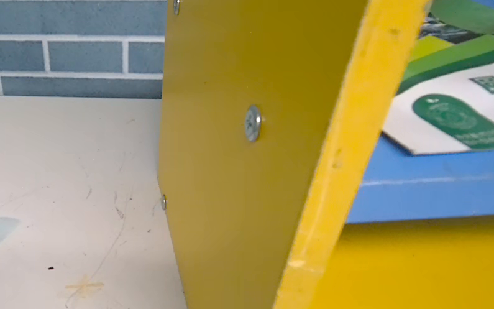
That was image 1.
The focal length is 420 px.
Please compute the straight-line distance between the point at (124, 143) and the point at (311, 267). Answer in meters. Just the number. 0.285
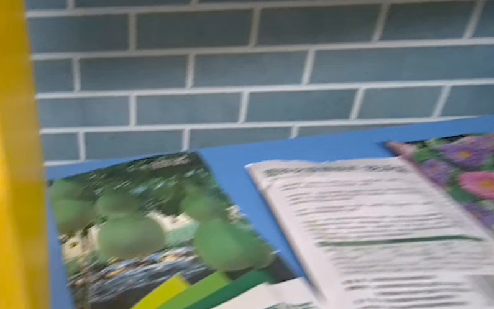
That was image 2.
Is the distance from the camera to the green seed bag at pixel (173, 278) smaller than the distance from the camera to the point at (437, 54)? yes
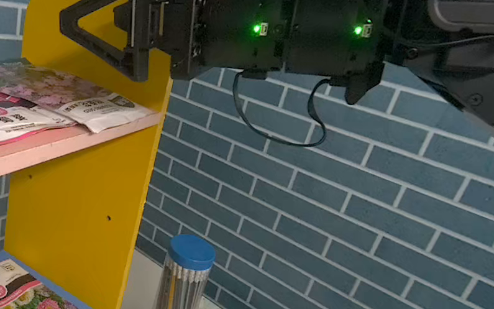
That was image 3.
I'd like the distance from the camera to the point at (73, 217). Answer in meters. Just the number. 0.484
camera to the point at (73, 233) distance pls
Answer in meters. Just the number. 0.490
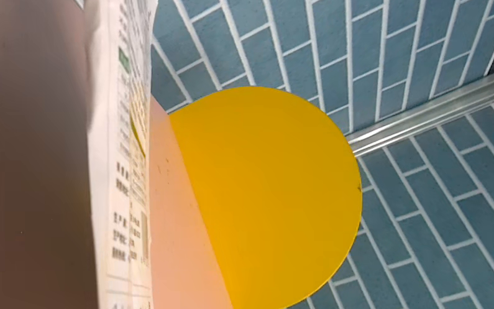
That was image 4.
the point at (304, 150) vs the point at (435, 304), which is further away point at (435, 304)
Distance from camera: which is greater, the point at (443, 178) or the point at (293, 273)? point at (443, 178)
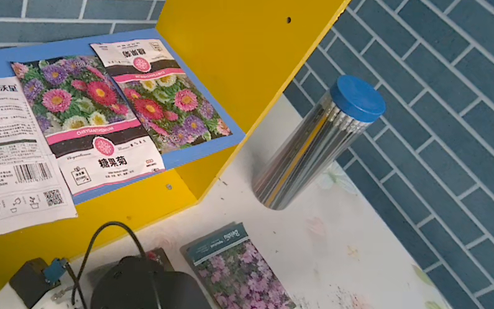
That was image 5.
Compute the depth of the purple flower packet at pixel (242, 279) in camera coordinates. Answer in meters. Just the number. 0.583
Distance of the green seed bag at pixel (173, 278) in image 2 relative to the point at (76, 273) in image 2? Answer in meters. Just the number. 0.048
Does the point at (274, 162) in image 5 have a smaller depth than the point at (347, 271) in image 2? no
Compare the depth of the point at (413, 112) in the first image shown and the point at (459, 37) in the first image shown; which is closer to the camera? point at (413, 112) in the first image shown
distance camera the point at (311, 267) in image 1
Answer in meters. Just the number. 0.120
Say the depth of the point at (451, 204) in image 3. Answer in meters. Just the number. 0.733
